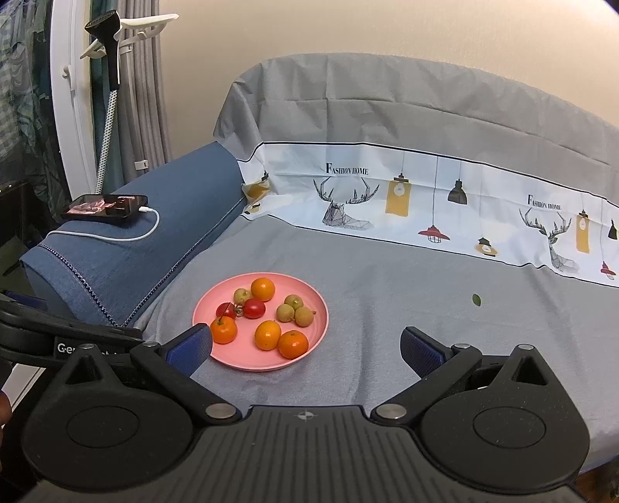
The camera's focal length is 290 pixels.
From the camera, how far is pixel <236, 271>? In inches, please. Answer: 20.7 in
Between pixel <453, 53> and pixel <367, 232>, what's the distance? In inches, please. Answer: 25.6 in
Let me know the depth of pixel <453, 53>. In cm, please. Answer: 63.7 cm
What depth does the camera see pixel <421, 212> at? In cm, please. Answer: 72.1 cm
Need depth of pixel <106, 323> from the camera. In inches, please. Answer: 12.4 in
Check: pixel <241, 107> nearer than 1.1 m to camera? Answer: yes
